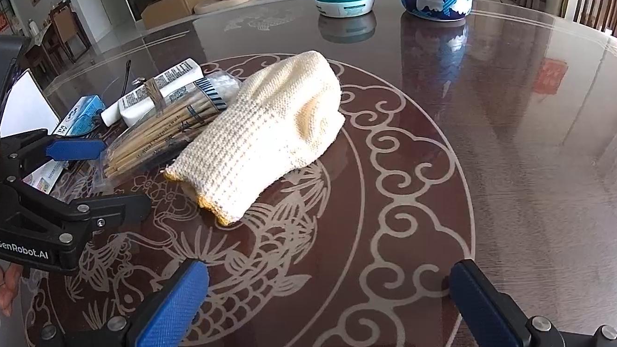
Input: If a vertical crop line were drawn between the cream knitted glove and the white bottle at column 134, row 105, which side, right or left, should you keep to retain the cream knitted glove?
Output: right
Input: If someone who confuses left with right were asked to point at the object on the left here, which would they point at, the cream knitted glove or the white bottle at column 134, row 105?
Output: the cream knitted glove
